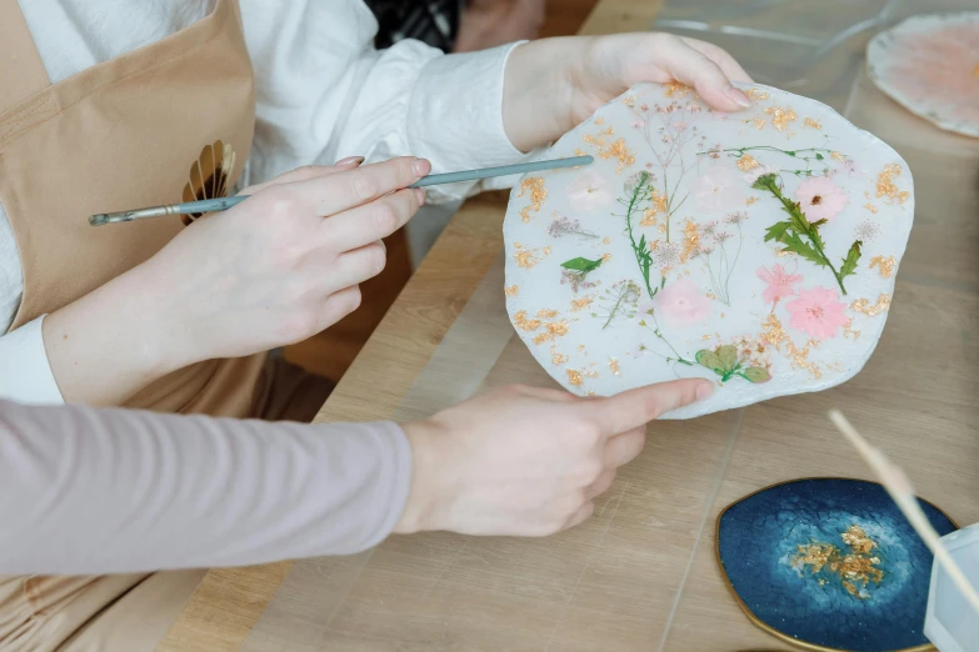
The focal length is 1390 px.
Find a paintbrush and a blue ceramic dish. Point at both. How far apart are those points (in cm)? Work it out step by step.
Paintbrush: at (423, 182), depth ~ 57.5 cm
Blue ceramic dish: at (829, 563), depth ~ 52.6 cm
Gap across the image ~ 21.7 cm
Depth gap = 57.5 - 52.6 = 4.9 cm
Total distance = sqrt(gap across the image**2 + depth gap**2) = sqrt(21.7**2 + 4.9**2) = 22.2 cm
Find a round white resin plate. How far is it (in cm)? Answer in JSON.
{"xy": [707, 249], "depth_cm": 59.1}
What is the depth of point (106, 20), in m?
0.585
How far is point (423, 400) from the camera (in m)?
0.608
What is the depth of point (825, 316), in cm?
56.2
